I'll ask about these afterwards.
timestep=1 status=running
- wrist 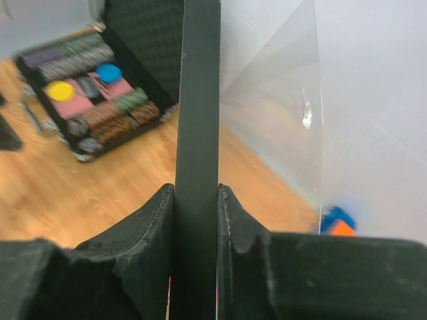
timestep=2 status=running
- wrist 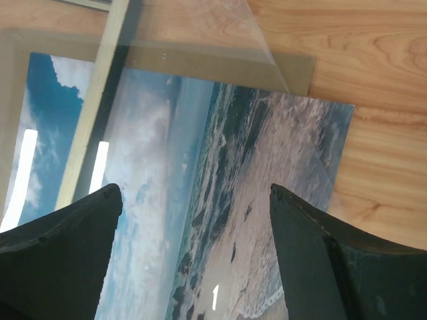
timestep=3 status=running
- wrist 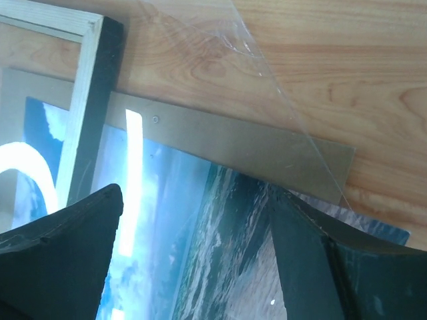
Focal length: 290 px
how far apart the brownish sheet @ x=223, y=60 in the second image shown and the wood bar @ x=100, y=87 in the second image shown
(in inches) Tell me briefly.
Approximately 4.6 inches.
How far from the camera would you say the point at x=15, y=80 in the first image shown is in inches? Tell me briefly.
Depth: 23.7 inches.
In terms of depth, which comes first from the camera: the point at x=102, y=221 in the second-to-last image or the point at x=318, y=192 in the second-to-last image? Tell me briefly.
That would be the point at x=102, y=221 in the second-to-last image.
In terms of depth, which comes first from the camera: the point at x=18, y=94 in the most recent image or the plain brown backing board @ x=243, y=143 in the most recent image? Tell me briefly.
Going with the plain brown backing board @ x=243, y=143 in the most recent image.
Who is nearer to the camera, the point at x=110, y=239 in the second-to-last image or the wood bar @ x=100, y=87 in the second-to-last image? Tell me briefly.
Pretty sure it's the point at x=110, y=239 in the second-to-last image.
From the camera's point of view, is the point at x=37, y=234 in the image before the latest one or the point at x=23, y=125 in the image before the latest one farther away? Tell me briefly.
The point at x=23, y=125 in the image before the latest one is the farther one.
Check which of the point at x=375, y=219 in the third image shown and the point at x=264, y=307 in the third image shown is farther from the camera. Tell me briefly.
The point at x=264, y=307 in the third image shown sits farther back.
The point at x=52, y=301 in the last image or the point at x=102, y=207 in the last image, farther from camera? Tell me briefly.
The point at x=102, y=207 in the last image, it's more distant.
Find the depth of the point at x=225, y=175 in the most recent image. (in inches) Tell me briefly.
7.0 inches, roughly.
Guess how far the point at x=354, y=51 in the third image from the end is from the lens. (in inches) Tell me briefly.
15.5 inches or so.
